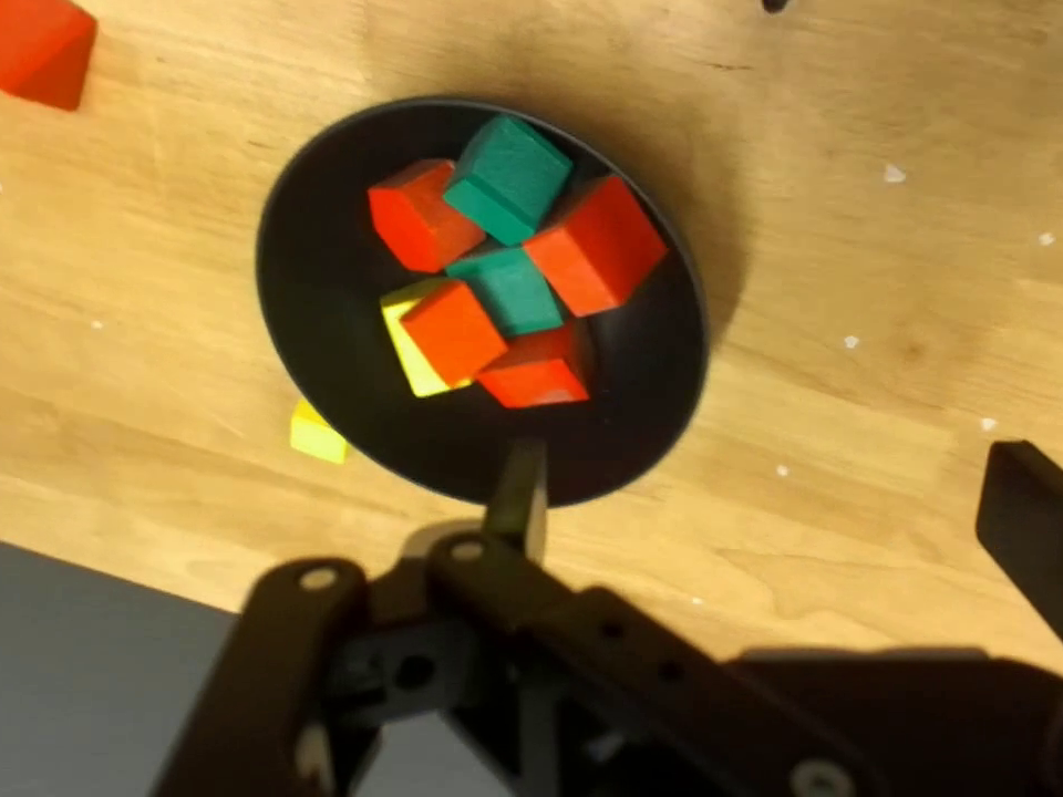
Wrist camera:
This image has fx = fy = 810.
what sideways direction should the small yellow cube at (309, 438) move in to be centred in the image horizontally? right
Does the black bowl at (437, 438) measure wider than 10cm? yes
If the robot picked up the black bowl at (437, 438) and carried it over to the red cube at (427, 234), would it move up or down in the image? up
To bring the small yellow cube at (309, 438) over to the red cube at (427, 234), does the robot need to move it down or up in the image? up
